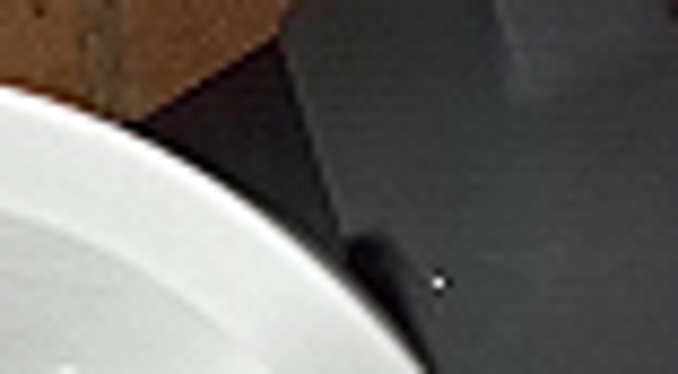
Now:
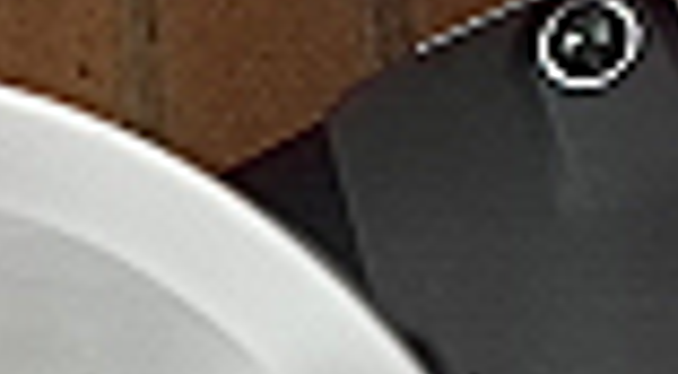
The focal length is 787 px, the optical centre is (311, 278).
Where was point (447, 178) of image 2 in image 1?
[398, 78]
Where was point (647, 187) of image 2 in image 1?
[588, 71]
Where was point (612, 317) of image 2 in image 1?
[559, 200]
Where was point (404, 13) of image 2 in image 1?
out of view
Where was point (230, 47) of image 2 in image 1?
out of view
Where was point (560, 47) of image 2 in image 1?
out of view
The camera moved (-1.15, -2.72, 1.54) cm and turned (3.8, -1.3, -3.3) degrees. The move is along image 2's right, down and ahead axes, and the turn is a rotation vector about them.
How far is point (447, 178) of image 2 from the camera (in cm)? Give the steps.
Same point in image 1: (398, 78)
Lens distortion: small
Corrected for the turn = (398, 78) rotated by (-3.8, 1.3, 3.3) degrees = (425, 138)
Shift in y = 138 - 178 = -40 px
Pixels from centre = 138 - 278 = -140 px
Depth = (focal length * move down - pixels from centre * move ahead) / shift = (787 * (-2.72) - (-140) * 1.54) / (-40) = (-2140.64 - (-215.6)) / (-40) = -1925.04 / (-40) = 48.1 cm
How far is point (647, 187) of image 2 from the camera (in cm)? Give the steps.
Same point in image 1: (588, 71)
Lens distortion: small
Corrected for the turn = (588, 71) rotated by (-3.8, 1.3, 3.3) degrees = (614, 141)
Shift in y = 141 - 187 = -46 px
Pixels from centre = 141 - 278 = -137 px
Depth = (focal length * move down - pixels from centre * move ahead) / shift = (787 * (-2.72) - (-137) * 1.54) / (-46) = (-2140.64 - (-210.98)) / (-46) = -1929.66 / (-46) = 41.9 cm
